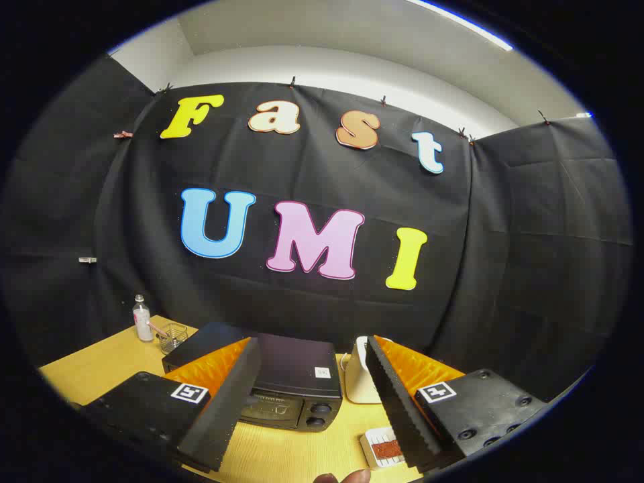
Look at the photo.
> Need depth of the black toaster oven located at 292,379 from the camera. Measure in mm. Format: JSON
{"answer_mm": 307}
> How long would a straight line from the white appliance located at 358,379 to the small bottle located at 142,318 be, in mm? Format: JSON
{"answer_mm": 650}
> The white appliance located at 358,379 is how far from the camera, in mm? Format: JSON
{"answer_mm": 422}
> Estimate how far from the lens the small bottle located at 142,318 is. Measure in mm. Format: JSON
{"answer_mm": 463}
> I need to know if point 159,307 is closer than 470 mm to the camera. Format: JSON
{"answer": false}
